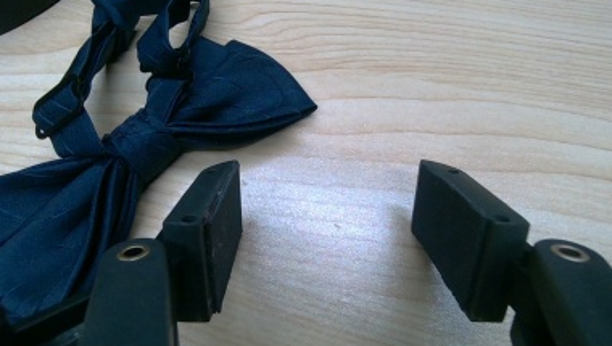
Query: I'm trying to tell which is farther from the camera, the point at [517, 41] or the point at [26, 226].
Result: The point at [517, 41]
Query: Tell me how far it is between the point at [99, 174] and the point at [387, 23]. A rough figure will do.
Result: 13 cm
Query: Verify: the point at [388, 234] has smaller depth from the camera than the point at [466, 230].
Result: No
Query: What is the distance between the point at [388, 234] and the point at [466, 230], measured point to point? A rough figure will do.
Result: 4 cm
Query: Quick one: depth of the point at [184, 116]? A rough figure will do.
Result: 11 cm
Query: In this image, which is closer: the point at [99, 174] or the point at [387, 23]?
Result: The point at [99, 174]
